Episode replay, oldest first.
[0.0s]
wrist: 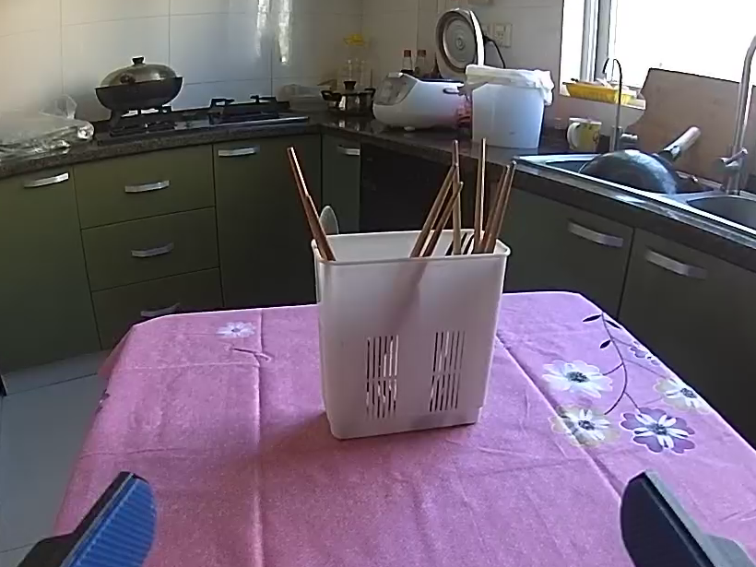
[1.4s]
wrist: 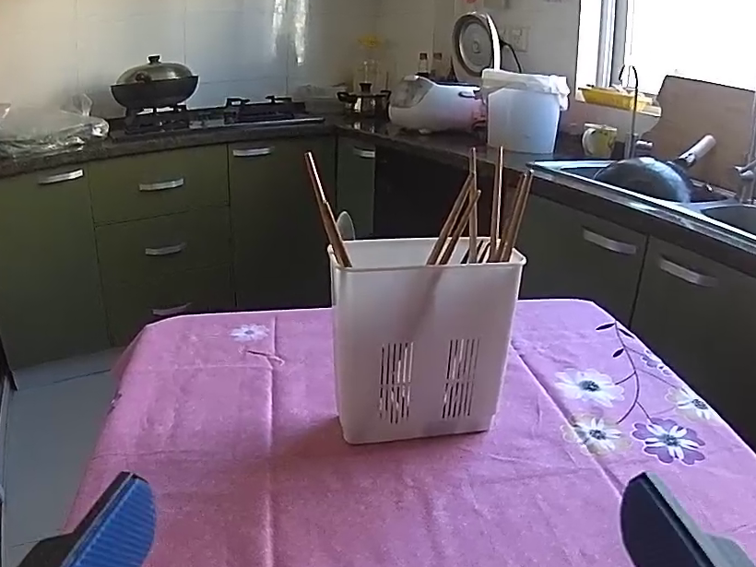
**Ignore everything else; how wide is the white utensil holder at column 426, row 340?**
13.7cm.

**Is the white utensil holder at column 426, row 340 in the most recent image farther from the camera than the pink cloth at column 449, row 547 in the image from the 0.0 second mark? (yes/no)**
Yes.

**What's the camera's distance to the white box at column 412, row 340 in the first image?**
43.3cm.

